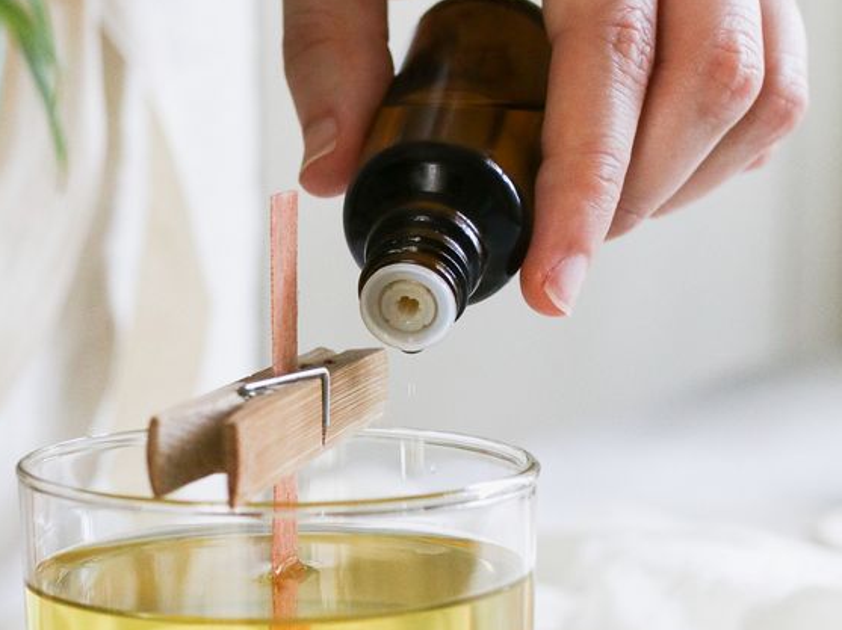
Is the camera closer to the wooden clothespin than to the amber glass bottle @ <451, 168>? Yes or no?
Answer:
yes
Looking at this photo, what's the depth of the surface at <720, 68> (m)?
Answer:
0.446
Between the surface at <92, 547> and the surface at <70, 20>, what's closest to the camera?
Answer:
surface at <92, 547>
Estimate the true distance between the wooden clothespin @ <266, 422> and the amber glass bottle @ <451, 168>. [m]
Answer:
0.083
